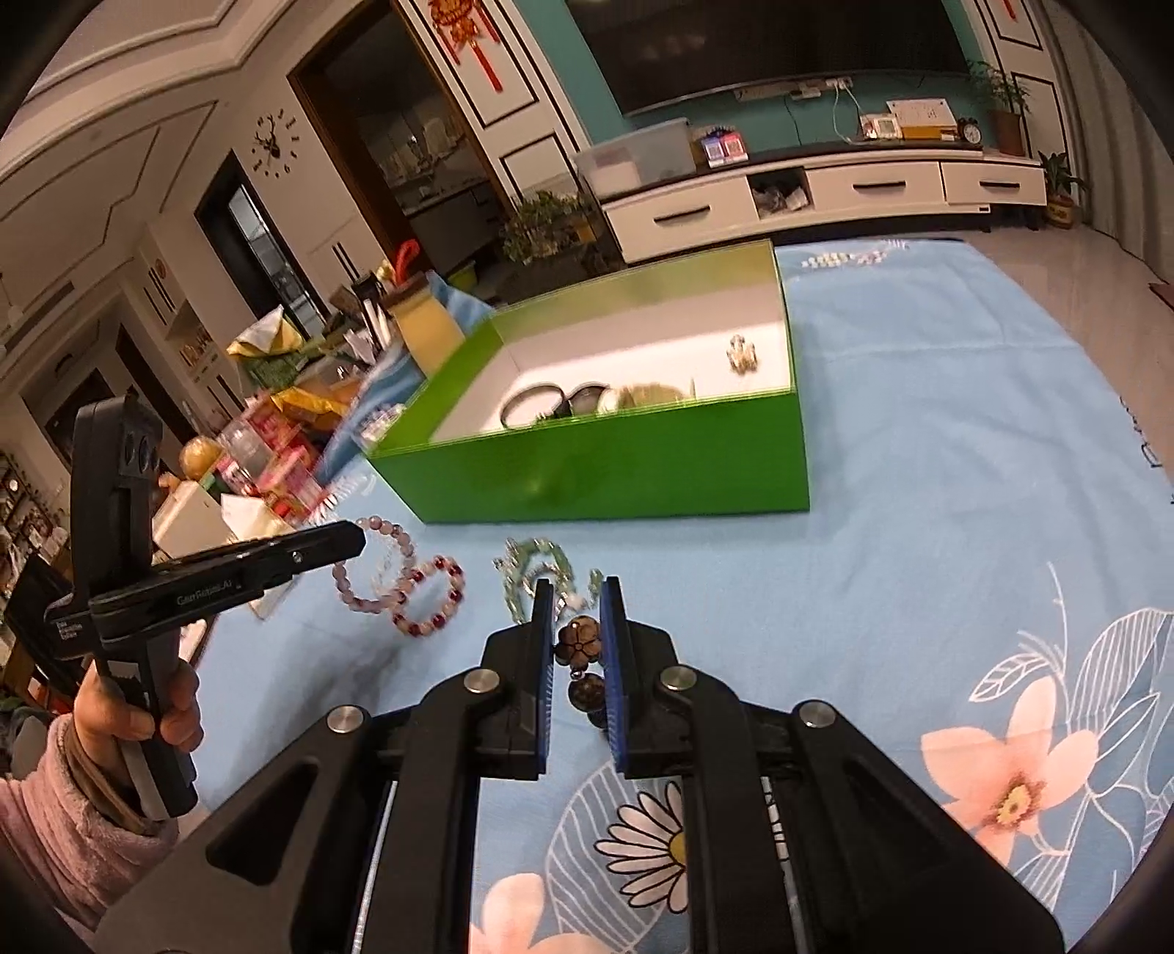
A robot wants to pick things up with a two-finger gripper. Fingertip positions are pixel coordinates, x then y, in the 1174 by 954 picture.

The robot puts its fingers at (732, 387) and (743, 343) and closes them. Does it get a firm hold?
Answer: Yes

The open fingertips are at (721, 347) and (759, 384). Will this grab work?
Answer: Yes

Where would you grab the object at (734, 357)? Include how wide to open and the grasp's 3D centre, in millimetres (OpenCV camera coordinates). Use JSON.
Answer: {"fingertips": [[719, 372], [770, 354]], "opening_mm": 41, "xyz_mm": [120, -83, 307]}

